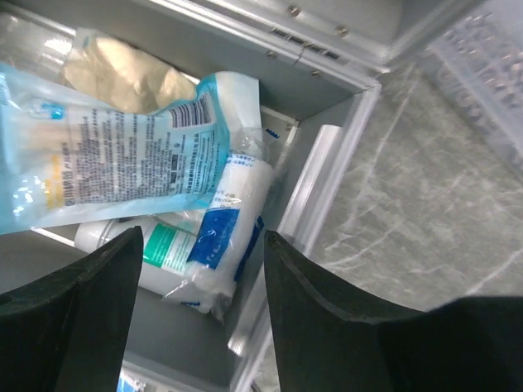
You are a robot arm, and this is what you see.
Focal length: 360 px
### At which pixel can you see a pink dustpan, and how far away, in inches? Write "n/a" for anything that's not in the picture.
n/a

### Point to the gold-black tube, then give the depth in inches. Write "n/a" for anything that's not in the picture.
n/a

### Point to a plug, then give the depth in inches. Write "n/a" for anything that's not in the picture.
n/a

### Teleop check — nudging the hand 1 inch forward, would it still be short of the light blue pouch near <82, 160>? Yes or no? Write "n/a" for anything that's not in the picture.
yes

